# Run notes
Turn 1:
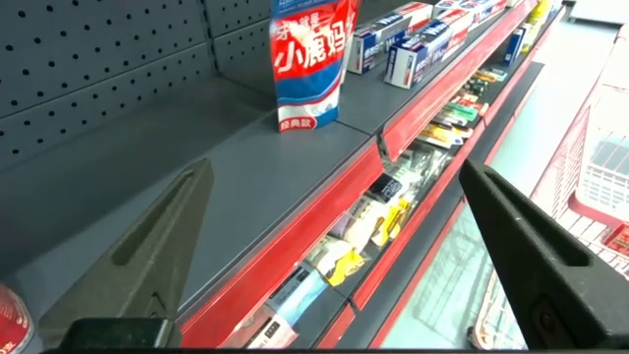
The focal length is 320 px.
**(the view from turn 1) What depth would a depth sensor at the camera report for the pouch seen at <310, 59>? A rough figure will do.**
340 mm

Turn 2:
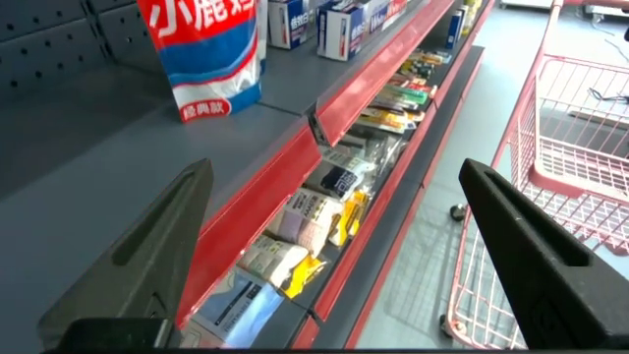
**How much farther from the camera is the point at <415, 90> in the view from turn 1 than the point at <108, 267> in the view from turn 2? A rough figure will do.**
391 mm

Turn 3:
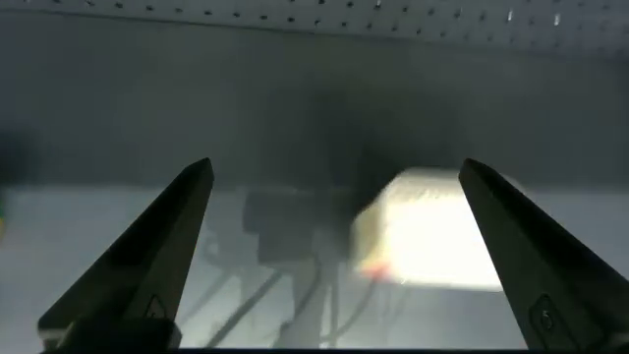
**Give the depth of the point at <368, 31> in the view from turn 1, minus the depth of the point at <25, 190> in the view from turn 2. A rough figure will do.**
236 mm

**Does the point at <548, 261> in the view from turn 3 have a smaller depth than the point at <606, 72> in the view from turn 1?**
Yep

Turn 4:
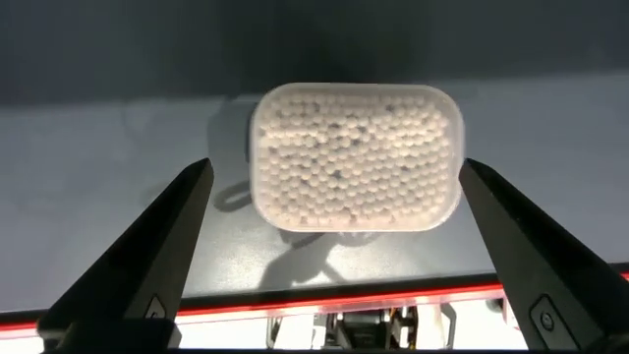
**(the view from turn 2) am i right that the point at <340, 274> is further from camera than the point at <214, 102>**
Yep

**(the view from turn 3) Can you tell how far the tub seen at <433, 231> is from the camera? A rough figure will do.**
186 mm

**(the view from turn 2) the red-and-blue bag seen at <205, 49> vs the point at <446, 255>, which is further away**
The point at <446, 255>

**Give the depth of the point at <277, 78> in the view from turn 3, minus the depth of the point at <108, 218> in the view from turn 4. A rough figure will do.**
88 mm

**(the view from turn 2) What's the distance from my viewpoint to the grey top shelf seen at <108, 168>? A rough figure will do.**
267 mm

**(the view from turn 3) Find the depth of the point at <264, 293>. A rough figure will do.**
240 mm

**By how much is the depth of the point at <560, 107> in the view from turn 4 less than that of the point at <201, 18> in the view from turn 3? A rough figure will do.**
83 mm

